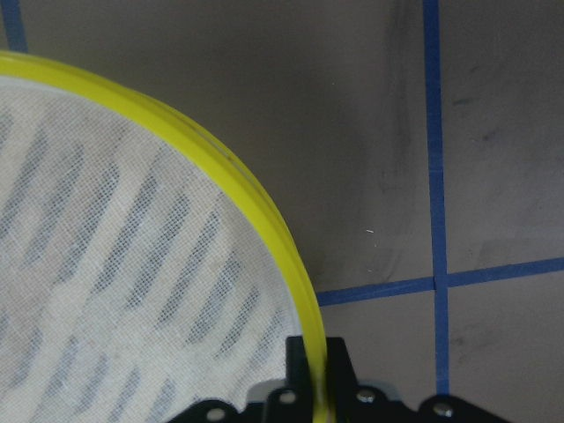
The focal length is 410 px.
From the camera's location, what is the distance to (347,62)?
0.25 m

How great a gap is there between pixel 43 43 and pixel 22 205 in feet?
0.40

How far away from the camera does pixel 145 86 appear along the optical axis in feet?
0.77

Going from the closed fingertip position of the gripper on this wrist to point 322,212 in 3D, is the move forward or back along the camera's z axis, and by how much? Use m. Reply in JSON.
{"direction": "forward", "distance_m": 0.101}

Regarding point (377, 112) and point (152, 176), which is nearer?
point (152, 176)

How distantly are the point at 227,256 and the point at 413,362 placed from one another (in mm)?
193

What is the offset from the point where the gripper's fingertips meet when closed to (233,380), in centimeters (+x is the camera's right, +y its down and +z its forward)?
(-3.3, 1.1, 0.8)

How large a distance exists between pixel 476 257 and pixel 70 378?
9.81 inches

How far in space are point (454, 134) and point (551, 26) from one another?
9.1cm

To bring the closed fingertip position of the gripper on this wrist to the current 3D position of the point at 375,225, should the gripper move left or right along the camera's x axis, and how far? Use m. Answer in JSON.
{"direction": "right", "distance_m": 0.047}

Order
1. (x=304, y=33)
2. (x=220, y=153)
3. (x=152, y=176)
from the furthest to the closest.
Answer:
(x=304, y=33) > (x=152, y=176) > (x=220, y=153)

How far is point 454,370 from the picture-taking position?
0.29 metres

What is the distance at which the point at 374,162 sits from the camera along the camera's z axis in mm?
259

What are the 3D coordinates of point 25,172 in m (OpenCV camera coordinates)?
(-0.095, -0.013, 0.148)

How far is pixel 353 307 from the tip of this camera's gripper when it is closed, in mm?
120

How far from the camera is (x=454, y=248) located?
0.906ft

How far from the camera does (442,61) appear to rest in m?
0.25

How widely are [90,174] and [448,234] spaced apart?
0.22 m

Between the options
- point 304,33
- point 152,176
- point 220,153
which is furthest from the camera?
point 304,33

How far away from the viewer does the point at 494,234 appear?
278mm

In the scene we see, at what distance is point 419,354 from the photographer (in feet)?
0.94

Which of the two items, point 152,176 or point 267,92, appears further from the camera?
point 267,92

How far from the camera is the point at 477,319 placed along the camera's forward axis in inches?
11.32

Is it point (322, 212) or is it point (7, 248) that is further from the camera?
point (322, 212)

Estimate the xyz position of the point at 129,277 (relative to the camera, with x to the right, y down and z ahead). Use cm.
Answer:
(-6.3, 2.7, 16.1)

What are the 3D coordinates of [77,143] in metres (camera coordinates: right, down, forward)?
(-0.076, -0.024, 0.146)
